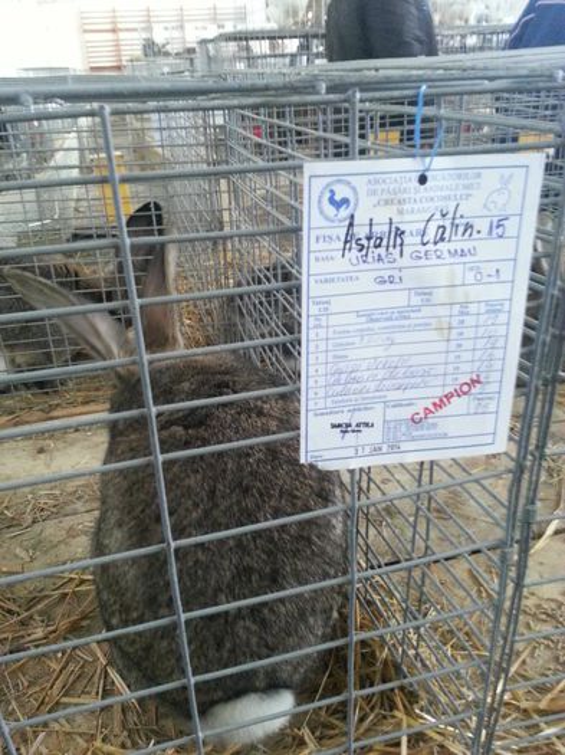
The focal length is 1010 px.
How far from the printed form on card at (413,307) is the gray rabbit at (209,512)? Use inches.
That's roughly 11.6 inches.
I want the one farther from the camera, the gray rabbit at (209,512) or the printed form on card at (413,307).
The gray rabbit, it's more distant.
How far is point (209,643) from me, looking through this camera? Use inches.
That's 33.9 inches.
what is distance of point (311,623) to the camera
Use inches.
Somewhere near 35.7 inches.
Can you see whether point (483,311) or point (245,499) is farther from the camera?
Farther: point (245,499)
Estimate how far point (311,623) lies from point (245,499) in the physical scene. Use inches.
5.1 inches or so.
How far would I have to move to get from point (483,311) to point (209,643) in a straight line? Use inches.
Looks like 14.8 inches.
